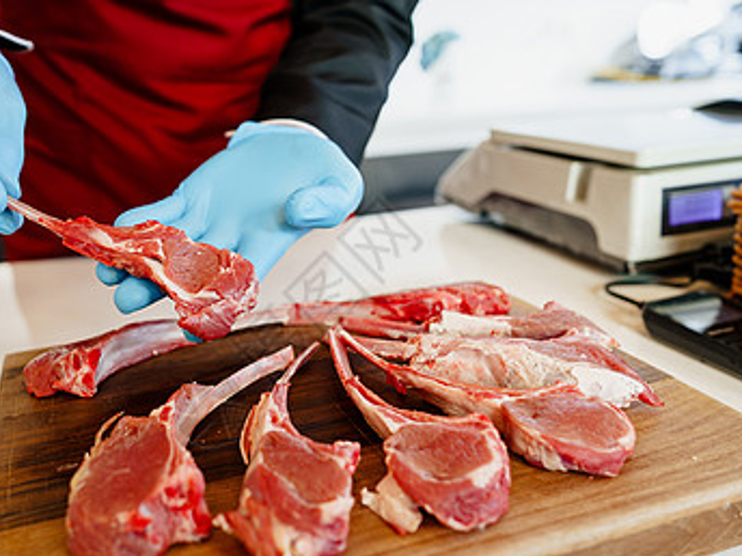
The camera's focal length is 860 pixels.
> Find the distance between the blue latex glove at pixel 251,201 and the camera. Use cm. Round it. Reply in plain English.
I'd estimate 51 cm.
